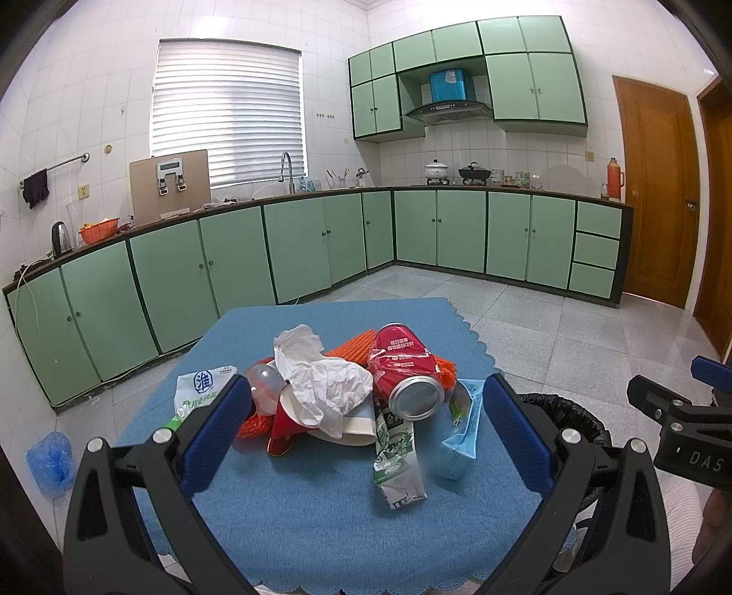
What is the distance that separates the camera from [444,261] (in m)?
2.376

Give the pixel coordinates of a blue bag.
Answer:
(51, 460)

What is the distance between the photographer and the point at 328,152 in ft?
8.070

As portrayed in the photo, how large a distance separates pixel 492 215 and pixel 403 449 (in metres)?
2.102

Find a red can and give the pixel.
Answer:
(403, 373)

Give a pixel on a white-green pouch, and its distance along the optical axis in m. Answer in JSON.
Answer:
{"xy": [199, 387], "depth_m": 0.329}

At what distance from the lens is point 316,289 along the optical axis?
2.047 metres

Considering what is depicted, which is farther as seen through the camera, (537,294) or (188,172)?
(537,294)

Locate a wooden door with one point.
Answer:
(659, 192)

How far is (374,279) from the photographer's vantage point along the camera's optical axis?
7.692 ft

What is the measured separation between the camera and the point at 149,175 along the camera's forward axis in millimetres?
1145

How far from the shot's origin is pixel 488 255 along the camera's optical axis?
6.861 ft

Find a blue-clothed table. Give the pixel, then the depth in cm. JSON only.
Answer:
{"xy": [320, 517], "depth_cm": 19.7}

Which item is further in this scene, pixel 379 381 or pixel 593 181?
pixel 593 181

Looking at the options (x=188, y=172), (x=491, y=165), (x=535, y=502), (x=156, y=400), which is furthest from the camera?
(x=491, y=165)

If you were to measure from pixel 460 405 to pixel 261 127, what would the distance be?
7.994 feet

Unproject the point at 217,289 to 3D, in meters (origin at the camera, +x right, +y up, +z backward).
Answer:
(-0.889, 0.070, -1.486)

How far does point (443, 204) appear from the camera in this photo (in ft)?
7.203

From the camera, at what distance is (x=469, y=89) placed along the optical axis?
193.1cm

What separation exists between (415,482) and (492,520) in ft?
0.282

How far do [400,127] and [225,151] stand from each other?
61.66 inches

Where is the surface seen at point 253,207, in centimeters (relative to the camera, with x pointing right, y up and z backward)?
(-69.9, 56.6, -153.5)

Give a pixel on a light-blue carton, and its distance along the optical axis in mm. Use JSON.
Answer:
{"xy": [462, 433], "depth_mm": 231}
